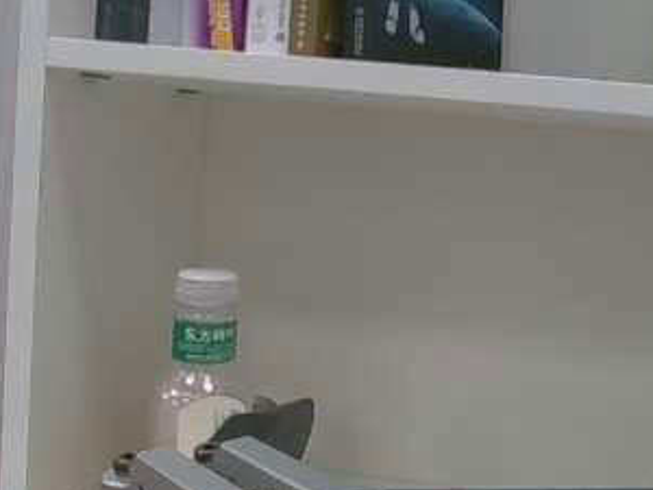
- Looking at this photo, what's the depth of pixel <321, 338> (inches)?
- ~29.8 inches.
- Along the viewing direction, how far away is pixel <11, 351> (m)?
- ~0.564 meters.
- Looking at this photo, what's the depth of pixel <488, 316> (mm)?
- ~714 millimeters.
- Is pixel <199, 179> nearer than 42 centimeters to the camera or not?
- No.
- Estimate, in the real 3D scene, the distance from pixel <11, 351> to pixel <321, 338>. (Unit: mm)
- ~269 millimeters.
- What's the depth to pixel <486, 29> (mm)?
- ~648 millimeters.
